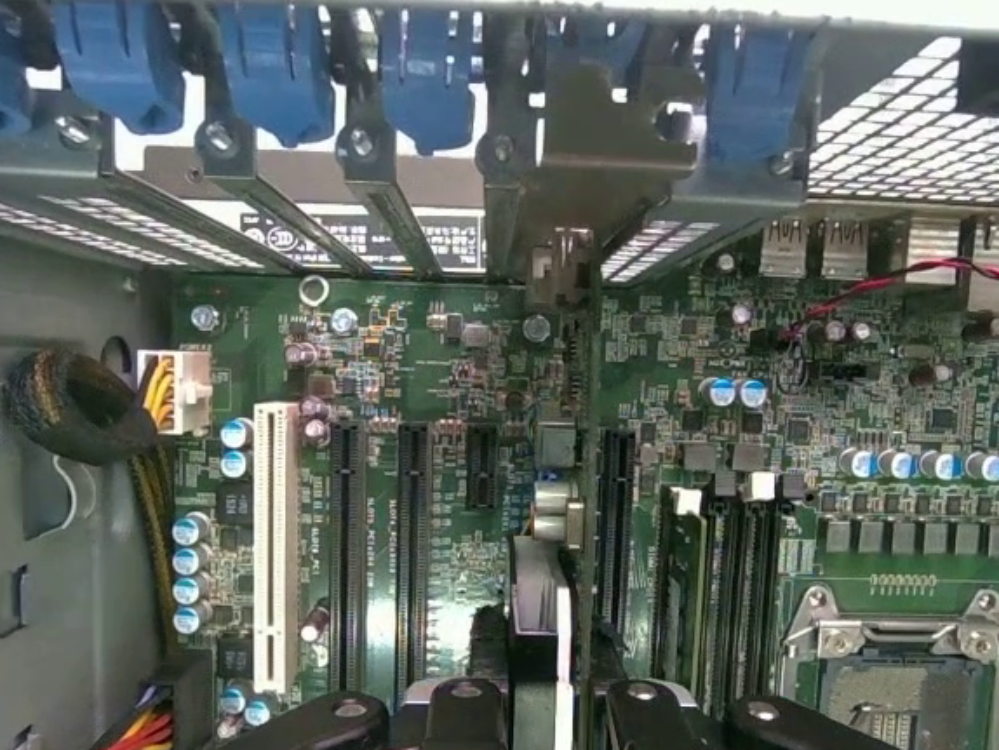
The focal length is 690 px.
### Seen from the camera, does reaching the white connector @ (272,542) from its right put the hand between the silver CPU socket @ (902,677) and the white connector @ (272,542)?
yes

### In a horizontally flipped copy of this photo, which side of the white connector @ (272,542) would the silver CPU socket @ (902,677) be on: right or left?
left

